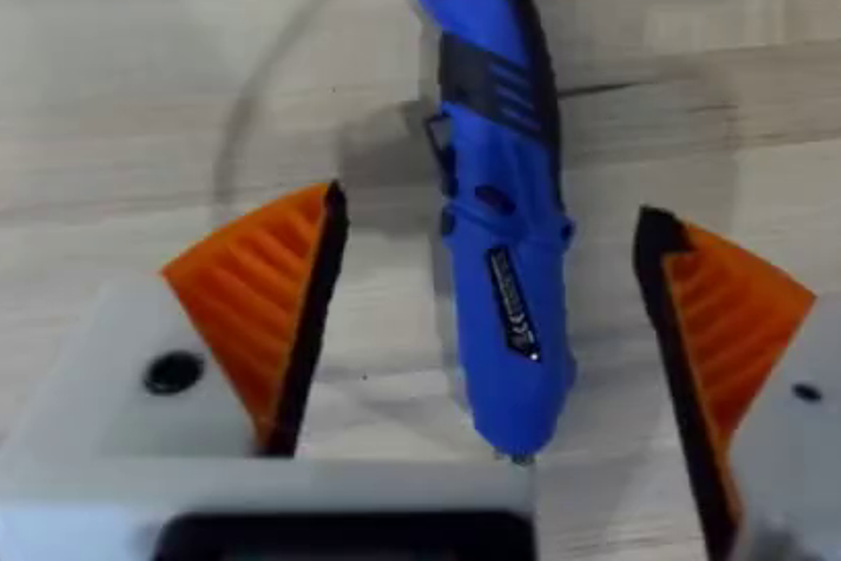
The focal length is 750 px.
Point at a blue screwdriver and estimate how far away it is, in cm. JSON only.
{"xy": [496, 212], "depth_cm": 29.4}
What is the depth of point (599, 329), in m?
0.348
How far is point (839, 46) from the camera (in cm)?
33.7
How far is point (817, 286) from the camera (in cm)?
35.6
